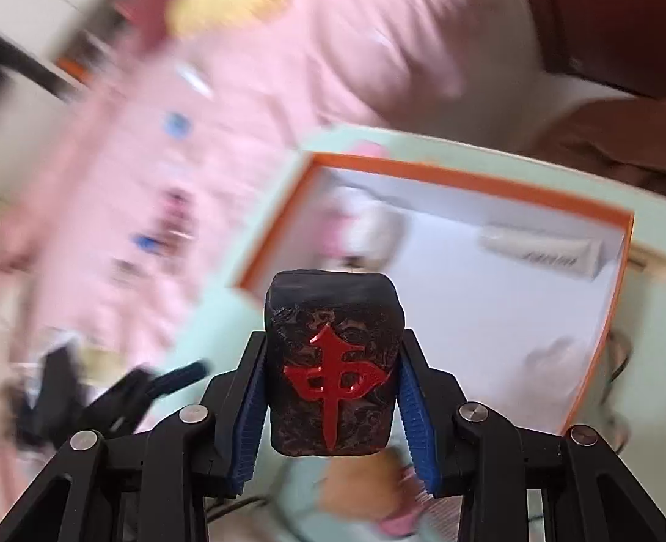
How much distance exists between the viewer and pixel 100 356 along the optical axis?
0.600 metres

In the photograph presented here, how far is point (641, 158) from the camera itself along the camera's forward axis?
0.421 metres

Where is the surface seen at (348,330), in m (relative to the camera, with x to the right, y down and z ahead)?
(0.004, 0.016, 0.103)

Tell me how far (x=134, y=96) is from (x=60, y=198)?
20.21 inches

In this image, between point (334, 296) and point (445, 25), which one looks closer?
point (334, 296)

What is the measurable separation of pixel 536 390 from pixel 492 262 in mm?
95

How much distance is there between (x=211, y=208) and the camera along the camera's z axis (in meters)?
0.542

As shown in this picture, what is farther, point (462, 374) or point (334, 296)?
point (462, 374)

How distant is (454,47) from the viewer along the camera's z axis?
0.521 m

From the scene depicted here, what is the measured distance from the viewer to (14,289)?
1.099 metres

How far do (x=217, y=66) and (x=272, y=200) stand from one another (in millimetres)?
548

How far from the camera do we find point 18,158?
53.61 inches

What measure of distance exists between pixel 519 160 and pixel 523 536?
0.279 meters

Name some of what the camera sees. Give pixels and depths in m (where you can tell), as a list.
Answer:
- orange box [603,318]
- black block [333,370]: 0.105 m

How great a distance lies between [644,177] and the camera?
16.37 inches

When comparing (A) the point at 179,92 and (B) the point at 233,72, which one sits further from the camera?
(A) the point at 179,92

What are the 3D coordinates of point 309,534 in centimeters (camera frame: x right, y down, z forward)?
(-1.8, 20.3, 23.8)

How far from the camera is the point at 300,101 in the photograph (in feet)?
1.631
